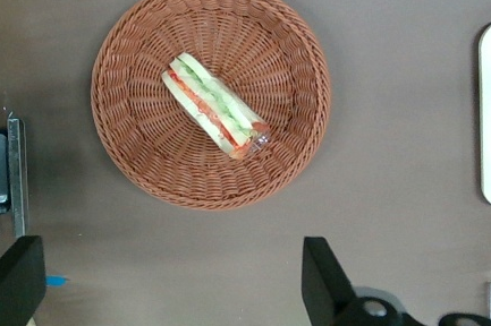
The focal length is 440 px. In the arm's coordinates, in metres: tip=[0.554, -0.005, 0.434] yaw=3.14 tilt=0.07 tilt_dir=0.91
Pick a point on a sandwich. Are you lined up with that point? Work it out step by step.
Sandwich: pixel (214, 103)
Spot straight below the gripper: (210, 80)
Error right in the image ≈ 0.005 m
Error up in the image ≈ -0.024 m
Image right, in the arm's axes = (cos(yaw), sin(yaw)) = (cos(3.14), sin(3.14)) = (-1.000, 0.002)
Image up, in the arm's axes = (-sin(yaw), cos(yaw)) = (-0.002, -1.000)
Move = error right × image right + error up × image up = 0.005 × (-1.000, 0.002) + (-0.024) × (-0.002, -1.000) = (-0.005, 0.024) m
Target = tip + move = (0.554, -0.005) + (-0.005, 0.024) = (0.549, 0.019) m
Length of the move = √((-0.005)² + 0.024²) = 0.025 m
Lined up (within 0.02 m)? 0.025 ≥ 0.02, so no
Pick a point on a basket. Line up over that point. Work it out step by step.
Basket: pixel (141, 52)
Spot straight below the gripper: (210, 80)
Error right in the image ≈ -0.091 m
Error up in the image ≈ 0.027 m
Image right, in the arm's axes = (cos(yaw), sin(yaw)) = (cos(3.14), sin(3.14)) = (-1.000, 0.002)
Image up, in the arm's axes = (-sin(yaw), cos(yaw)) = (-0.002, -1.000)
Move = error right × image right + error up × image up = -0.091 × (-1.000, 0.002) + 0.027 × (-0.002, -1.000) = (0.091, -0.027) m
Target = tip + move = (0.554, -0.005) + (0.091, -0.027) = (0.645, -0.032) m
Length of the move = √(0.091² + (-0.027)²) = 0.095 m
Lined up already (within 0.02 m)? 0.095 ≥ 0.02, so no
